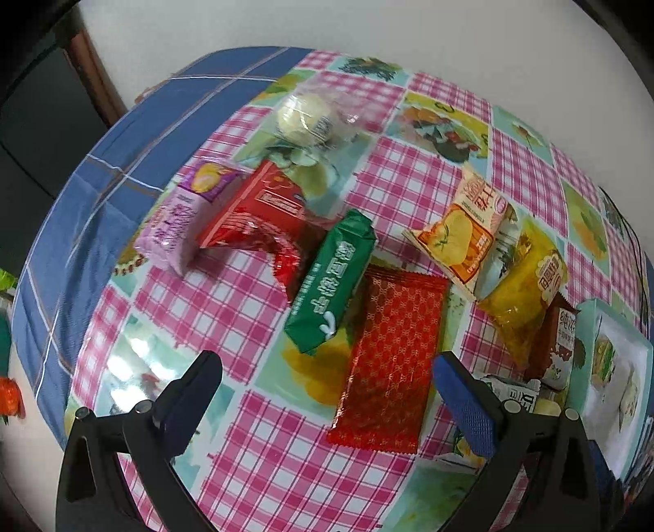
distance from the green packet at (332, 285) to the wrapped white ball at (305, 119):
14.4 centimeters
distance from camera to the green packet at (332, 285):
12.5 centimeters
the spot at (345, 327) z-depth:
16.1 centimeters
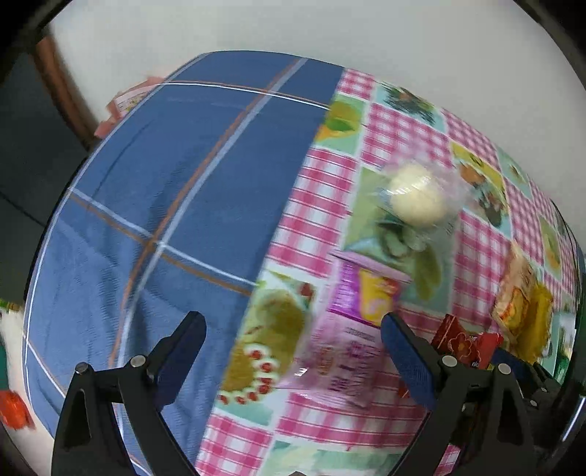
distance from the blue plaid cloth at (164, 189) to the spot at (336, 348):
19.4 centimeters
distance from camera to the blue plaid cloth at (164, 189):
18.1 centimeters
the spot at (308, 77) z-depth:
25.4 centimeters
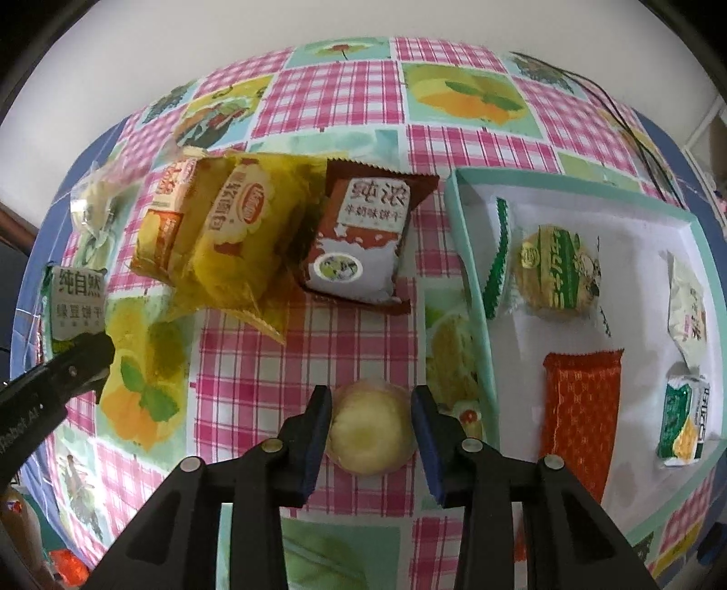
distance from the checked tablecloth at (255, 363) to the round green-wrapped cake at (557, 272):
16.1 centimeters
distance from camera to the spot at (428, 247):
14.4 centimeters
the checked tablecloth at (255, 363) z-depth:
13.7 centimeters
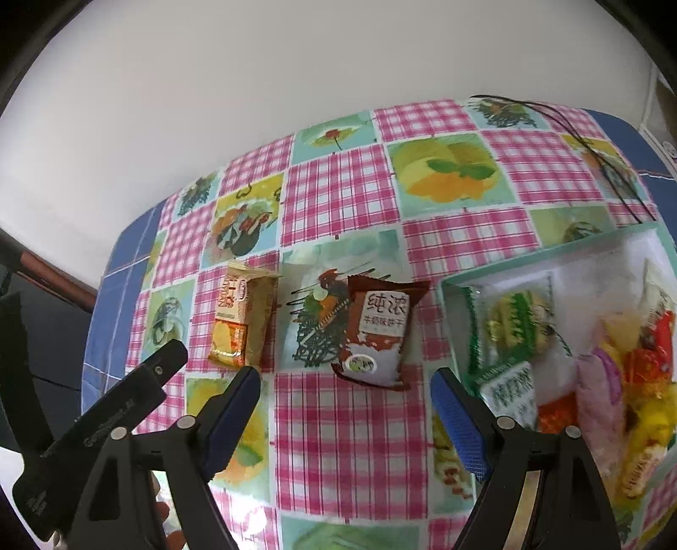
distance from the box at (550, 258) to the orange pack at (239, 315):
25.4 centimeters
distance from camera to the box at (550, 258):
15.3 centimeters
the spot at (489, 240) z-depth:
19.4 centimeters
